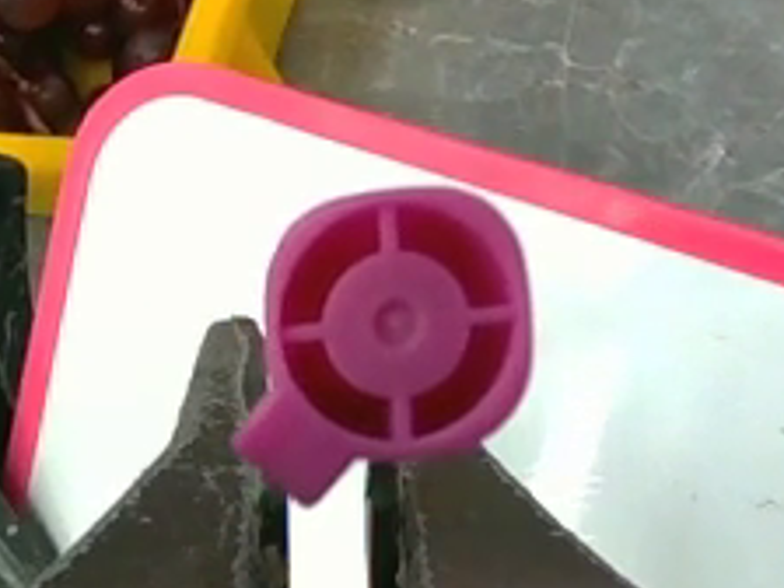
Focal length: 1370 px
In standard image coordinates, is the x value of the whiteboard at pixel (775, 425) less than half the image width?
no
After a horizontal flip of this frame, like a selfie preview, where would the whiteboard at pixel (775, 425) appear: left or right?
left
